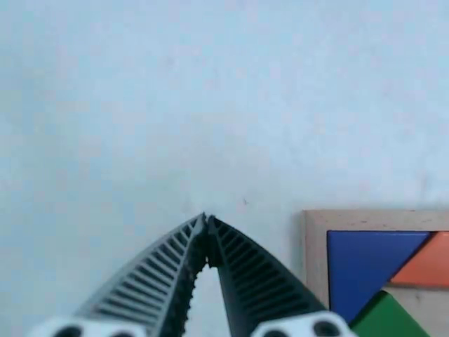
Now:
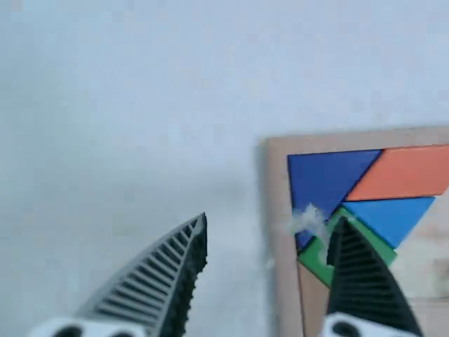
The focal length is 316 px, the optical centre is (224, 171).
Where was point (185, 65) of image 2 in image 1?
[219, 120]
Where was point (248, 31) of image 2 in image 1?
[290, 88]
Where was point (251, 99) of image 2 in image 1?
[289, 163]
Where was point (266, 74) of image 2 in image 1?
[307, 137]
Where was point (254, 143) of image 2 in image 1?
[290, 212]
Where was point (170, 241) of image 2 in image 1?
on the gripper
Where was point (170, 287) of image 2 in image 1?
on the gripper
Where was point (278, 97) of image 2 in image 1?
[320, 163]
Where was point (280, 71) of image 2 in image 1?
[323, 134]
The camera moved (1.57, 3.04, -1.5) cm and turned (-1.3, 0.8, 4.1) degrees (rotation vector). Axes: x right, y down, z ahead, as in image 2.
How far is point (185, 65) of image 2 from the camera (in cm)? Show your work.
Match in image 1: (219, 120)
Lens distortion: small
Corrected for the turn = (219, 120) rotated by (1.3, -0.8, -4.1) degrees = (211, 113)
Disparity in y = 113 − 65 = 48 px
Pixels from centre = 113 − 171 = -58 px
Depth = (focal length × move down − pixels from centre × move ahead) ÷ disparity = (316 × 3.04 − (-58) × (-1.5)) ÷ 48 = (960.64 − 87) ÷ 48 = 873.64 ÷ 48 = 18.2 cm
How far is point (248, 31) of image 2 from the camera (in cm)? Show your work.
Match in image 1: (290, 88)
Lens distortion: small
Corrected for the turn = (290, 88) rotated by (1.3, -0.8, -4.1) degrees = (279, 76)
Disparity in y = 76 − 31 = 45 px
Pixels from centre = 76 − 171 = -95 px
Depth = (focal length × move down − pixels from centre × move ahead) ÷ disparity = (316 × 3.04 − (-95) × (-1.5)) ÷ 45 = (960.64 − 142.5) ÷ 45 = 818.14 ÷ 45 = 18.2 cm
